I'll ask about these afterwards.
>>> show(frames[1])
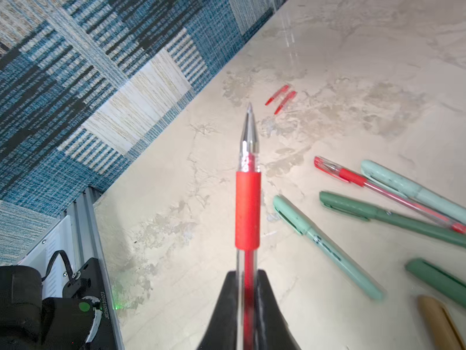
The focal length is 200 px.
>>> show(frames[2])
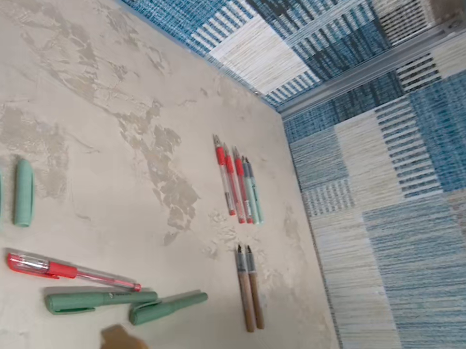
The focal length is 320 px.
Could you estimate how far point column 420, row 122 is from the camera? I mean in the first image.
Around 21.9 centimeters
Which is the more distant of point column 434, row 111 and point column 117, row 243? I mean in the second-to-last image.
Point column 117, row 243
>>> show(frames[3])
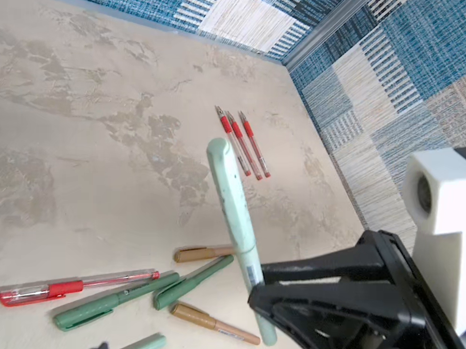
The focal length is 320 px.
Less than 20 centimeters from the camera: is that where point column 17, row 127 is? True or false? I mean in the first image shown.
False
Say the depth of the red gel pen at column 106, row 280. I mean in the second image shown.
Around 30.0 centimeters
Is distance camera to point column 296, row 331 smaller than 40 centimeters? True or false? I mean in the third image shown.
True
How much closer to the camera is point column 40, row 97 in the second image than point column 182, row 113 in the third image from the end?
18.7 centimeters
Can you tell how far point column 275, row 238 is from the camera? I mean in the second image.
Around 69.4 centimeters
